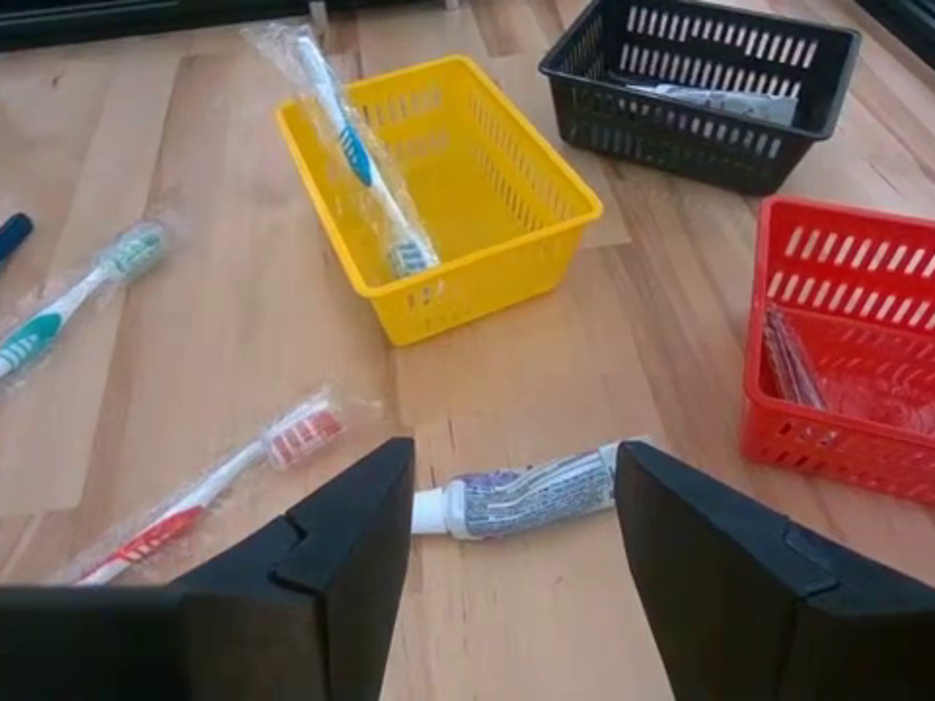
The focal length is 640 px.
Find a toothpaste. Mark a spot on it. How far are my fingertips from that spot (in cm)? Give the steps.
Where the fingertips would meet: pixel (529, 462), depth ≈ 10.9 cm
Toothpaste: pixel (493, 505), depth ≈ 23.9 cm
Forward = object depth - fingertip depth = 23.9 - 10.9 = 13.0 cm
Right of the fingertips ≈ -0.1 cm
Down from the fingertips ≈ 3.8 cm
Straight-line distance = sqrt(forward^2 + right^2 + down^2) = sqrt(13.0^2 + (-0.1)^2 + 3.8^2) = 13.5 cm
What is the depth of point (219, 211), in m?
0.373
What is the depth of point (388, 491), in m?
0.083
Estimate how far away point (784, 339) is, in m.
0.282
